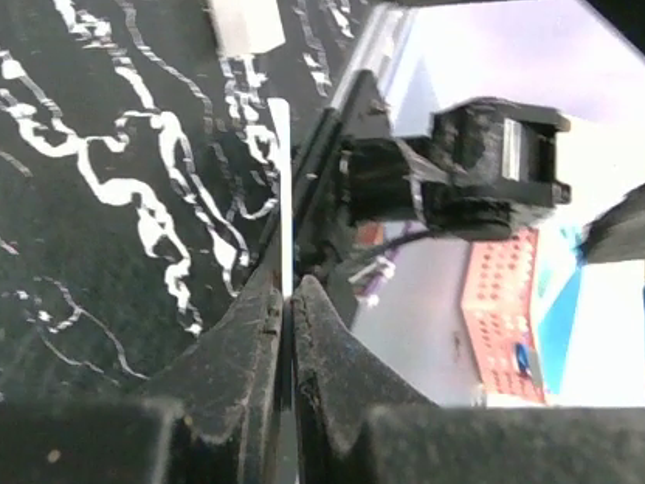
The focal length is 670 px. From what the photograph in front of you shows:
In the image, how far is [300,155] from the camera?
44.3 centimetres

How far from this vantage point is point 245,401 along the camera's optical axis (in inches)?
2.98

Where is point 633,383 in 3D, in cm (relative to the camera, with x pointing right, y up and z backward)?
(105.9, -48.1, -234.8)

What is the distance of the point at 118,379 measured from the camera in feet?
0.95

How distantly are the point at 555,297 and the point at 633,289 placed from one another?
187.5 centimetres

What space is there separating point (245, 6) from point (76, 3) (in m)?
0.10

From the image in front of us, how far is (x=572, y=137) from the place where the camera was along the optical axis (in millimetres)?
425

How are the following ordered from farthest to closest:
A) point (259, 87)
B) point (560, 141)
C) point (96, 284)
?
point (560, 141) > point (259, 87) > point (96, 284)

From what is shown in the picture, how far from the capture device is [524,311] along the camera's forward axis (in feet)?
2.51

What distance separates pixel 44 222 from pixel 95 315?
4.7cm

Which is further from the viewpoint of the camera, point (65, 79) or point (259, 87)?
point (259, 87)

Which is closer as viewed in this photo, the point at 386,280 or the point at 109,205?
the point at 109,205

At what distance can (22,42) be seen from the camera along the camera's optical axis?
0.796 feet

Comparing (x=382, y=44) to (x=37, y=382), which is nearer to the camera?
(x=37, y=382)

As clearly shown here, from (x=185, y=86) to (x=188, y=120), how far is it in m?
0.02

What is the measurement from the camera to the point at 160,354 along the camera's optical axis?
315 mm

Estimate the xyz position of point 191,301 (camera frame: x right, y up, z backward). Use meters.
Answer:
(-0.066, -0.030, -0.337)

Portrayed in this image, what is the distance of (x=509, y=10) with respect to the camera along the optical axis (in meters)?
0.67

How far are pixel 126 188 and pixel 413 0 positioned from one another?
174 mm

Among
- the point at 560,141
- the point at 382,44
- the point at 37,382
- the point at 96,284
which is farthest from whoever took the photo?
the point at 382,44

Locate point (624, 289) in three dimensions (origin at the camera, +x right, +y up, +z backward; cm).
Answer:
(111.2, -17.1, -252.2)

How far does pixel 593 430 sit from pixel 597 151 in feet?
1.40

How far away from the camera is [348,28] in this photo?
0.52 metres
